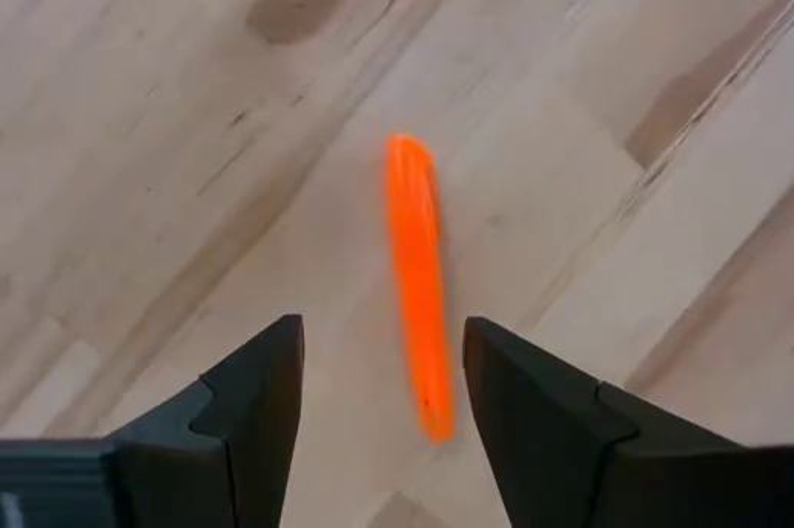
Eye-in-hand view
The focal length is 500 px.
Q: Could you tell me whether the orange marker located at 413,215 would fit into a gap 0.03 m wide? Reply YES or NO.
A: YES.
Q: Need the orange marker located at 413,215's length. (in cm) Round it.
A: It measures roughly 9 cm.
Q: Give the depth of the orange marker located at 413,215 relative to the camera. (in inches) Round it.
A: It's roughly 6 in from the lens.
